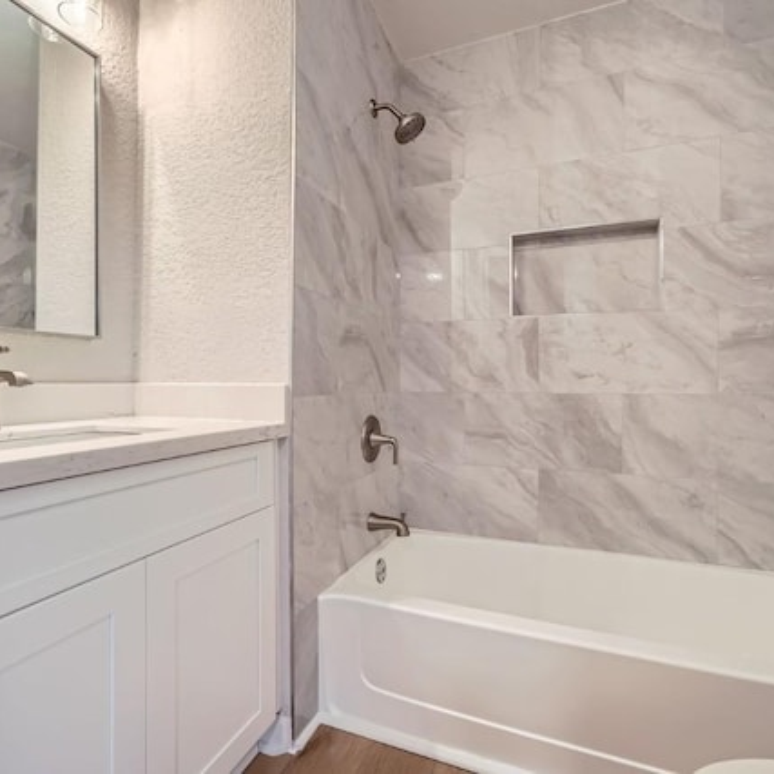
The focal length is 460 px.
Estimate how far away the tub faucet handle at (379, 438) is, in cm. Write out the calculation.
Endpoints: (373, 414), (373, 463)
Physical size ≈ 18.9 cm
Apparent size = 463 - 414 = 49 px
Depth = focal length × physical size / apparent size = 460 × 18.9 / 49 = 177.4 cm
